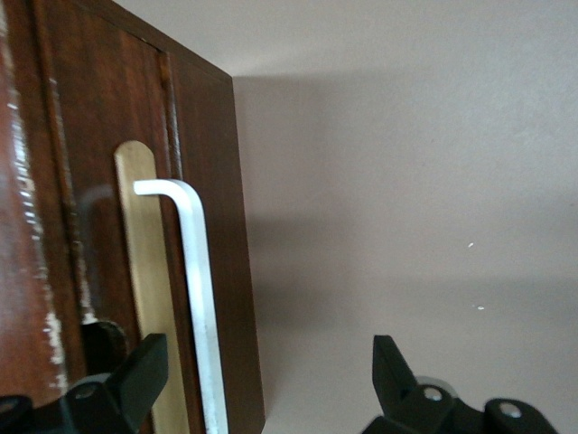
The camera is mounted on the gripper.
The z-distance from the camera to the spot at (278, 402) is 35.8 centimeters.
The z-distance from the camera to the spot at (100, 327) is 15.8 centimeters.
The z-distance from the camera to the spot at (355, 70) is 29.4 centimeters.
The z-distance from the camera to the spot at (157, 214) is 19.6 centimeters.
